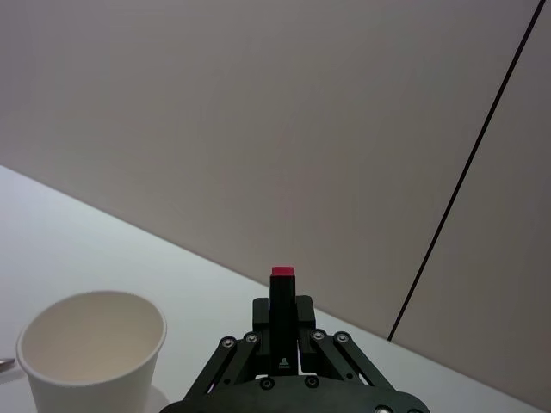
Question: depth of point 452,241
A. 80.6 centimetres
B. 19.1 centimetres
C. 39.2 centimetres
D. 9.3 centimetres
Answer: C. 39.2 centimetres

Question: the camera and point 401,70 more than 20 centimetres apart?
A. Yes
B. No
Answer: A. Yes

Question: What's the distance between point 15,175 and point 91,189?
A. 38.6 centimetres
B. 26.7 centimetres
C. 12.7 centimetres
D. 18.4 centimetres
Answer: D. 18.4 centimetres

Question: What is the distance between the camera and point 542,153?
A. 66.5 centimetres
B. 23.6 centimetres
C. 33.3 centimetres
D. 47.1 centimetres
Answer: C. 33.3 centimetres

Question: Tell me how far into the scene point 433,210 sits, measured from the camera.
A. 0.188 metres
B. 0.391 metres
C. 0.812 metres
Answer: B. 0.391 metres

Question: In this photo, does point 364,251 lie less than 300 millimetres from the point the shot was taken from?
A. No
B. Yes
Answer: A. No

